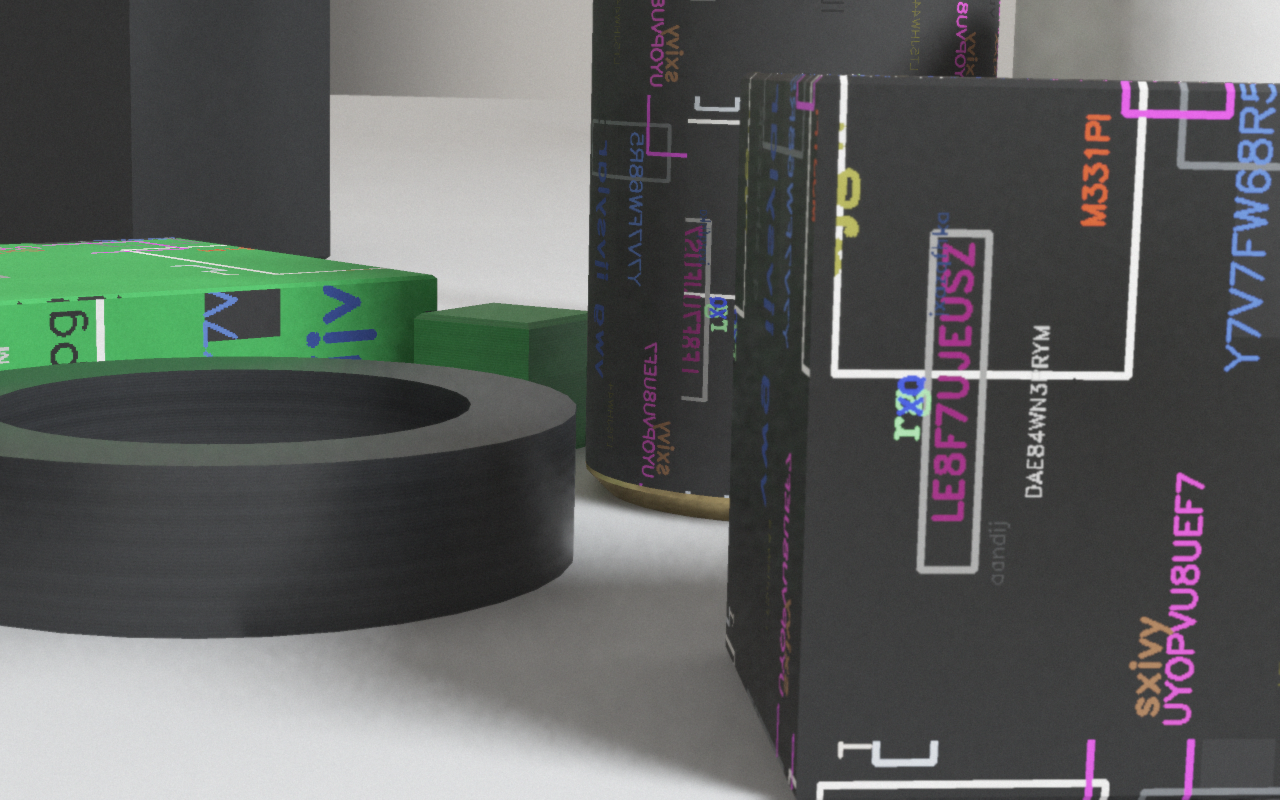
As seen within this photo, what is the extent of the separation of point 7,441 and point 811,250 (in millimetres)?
137

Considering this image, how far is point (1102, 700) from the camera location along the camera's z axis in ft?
0.77

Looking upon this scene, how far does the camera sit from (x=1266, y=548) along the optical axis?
233 mm

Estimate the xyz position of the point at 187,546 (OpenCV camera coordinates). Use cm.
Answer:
(-6.1, 2.0, 29.3)

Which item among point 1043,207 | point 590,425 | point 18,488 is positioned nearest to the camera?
point 1043,207

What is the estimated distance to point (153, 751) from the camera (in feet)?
0.81

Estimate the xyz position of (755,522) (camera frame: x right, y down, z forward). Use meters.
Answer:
(0.014, 0.015, 0.266)

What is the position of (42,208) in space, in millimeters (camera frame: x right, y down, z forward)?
(-229, -73, 827)

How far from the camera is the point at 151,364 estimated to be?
38.7 cm

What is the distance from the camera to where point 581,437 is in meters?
0.45

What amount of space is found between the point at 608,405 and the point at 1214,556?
0.17 metres

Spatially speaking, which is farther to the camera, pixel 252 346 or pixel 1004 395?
pixel 252 346

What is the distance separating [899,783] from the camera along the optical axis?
0.23m

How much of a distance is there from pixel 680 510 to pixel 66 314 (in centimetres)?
11.8

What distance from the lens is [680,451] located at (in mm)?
376

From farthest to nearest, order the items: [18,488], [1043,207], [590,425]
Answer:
[590,425], [18,488], [1043,207]

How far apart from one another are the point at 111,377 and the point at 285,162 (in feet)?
1.53

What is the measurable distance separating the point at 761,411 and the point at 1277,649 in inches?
2.59

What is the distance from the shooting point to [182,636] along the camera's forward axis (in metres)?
0.29

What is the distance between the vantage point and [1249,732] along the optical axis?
236 millimetres

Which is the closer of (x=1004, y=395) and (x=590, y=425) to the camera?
(x=1004, y=395)

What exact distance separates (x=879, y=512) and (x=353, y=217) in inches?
34.72
